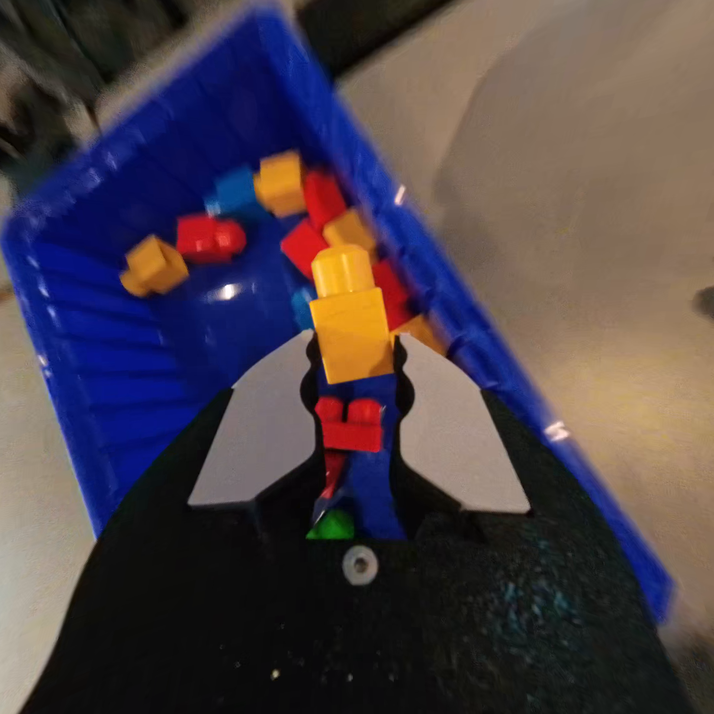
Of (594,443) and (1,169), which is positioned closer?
(594,443)

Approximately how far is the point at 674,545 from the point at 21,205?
54.5 centimetres

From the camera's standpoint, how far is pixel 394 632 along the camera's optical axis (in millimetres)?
43

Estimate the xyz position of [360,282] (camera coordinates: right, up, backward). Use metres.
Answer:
(0.002, 0.032, -0.128)

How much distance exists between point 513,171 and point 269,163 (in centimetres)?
21.4

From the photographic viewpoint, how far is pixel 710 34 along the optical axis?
0.755ft

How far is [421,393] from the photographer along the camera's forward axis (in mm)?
93

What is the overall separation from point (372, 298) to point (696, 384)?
0.255 meters

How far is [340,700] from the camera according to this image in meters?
0.037

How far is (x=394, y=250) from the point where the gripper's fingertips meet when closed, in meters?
0.079

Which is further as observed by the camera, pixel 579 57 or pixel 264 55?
pixel 579 57

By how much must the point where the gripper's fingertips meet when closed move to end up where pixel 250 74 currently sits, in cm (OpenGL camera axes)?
(-8.2, 20.7, -8.5)

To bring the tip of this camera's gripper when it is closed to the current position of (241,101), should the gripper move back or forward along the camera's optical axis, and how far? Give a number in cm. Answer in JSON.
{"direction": "forward", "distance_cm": 9.6}

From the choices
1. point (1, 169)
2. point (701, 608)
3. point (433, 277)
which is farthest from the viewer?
point (1, 169)

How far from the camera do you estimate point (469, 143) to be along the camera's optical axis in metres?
0.267

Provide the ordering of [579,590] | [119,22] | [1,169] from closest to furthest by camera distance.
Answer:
[579,590] < [1,169] < [119,22]

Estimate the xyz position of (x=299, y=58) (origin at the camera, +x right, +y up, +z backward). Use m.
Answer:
(-0.038, 0.196, -0.197)

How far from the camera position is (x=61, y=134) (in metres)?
0.384

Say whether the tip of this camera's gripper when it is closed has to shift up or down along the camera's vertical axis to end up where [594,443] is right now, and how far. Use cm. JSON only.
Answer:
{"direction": "down", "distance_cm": 7.4}

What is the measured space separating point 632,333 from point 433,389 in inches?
8.96

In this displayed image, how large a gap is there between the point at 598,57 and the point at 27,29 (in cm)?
213.1

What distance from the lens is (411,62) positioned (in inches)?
11.26

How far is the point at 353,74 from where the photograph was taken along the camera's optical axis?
300 mm

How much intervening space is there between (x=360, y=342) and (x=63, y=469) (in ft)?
1.353

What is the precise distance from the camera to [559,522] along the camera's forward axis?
0.196 feet

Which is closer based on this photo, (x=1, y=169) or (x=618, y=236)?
(x=618, y=236)

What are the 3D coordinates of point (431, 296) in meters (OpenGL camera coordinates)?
(0.043, 0.035, -0.174)
